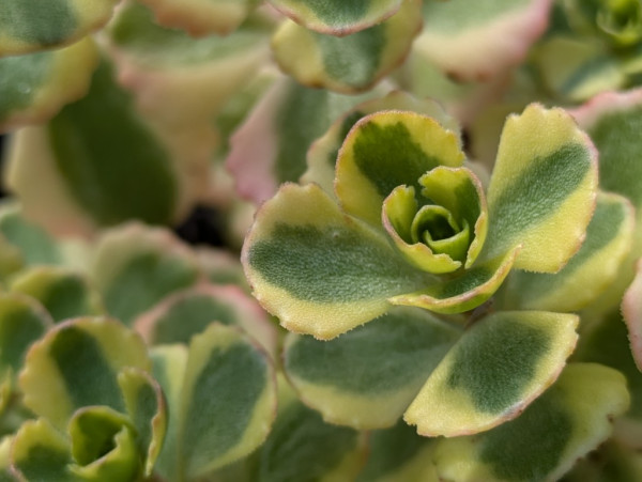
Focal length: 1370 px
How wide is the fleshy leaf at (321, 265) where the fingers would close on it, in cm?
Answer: 1.3 cm
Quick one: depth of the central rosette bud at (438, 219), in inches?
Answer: 5.6 in
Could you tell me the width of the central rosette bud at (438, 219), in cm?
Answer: 1.1 cm
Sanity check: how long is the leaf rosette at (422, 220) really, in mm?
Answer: 37 mm
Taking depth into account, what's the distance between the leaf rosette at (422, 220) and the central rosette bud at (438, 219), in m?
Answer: 0.002 m
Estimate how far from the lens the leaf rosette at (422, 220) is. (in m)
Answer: 0.141 m
